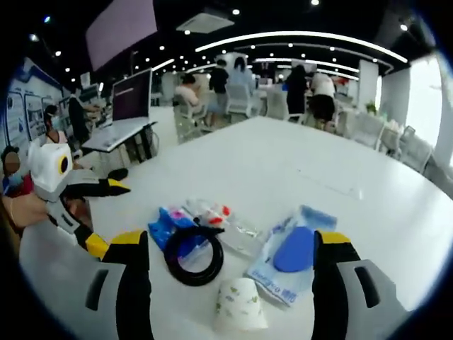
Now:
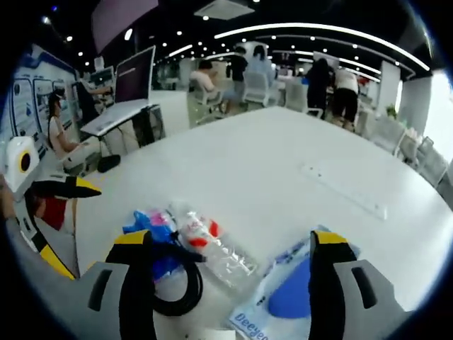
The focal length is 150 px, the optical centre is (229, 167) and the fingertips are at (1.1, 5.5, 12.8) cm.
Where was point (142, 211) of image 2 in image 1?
[165, 208]
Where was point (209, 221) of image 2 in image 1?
[221, 206]
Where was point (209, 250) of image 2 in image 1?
[224, 225]
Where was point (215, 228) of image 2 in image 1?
[226, 210]
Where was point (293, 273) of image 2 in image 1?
[287, 239]
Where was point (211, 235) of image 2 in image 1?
[224, 215]
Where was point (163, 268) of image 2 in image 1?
[189, 245]
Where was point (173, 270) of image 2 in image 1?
[199, 245]
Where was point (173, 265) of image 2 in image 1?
[200, 239]
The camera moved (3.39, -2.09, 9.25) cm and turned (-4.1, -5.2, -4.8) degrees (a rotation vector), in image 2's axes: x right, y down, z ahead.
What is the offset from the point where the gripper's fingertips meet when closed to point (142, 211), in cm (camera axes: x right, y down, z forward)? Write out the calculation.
In image 1: (165, 208)
Lens distortion: too large to triangulate
Depth by eye ≈ 26.5 cm
Right of the camera ≈ -18.0 cm
Down from the camera ≈ 9.2 cm
Offset = (right, down, depth) - fingertips = (-18.0, 9.2, 26.5) - (1.1, 5.5, 12.8) = (-19.1, 3.7, 13.7) cm
Between the fingers? no
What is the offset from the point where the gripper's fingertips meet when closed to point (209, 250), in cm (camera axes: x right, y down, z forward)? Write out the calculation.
In image 1: (224, 225)
Lens distortion: too large to triangulate
Depth by eye ≈ 16.1 cm
Right of the camera ≈ -2.5 cm
Down from the camera ≈ 10.1 cm
Offset = (right, down, depth) - fingertips = (-2.5, 10.1, 16.1) - (1.1, 5.5, 12.8) = (-3.6, 4.6, 3.3) cm
Between the fingers? no
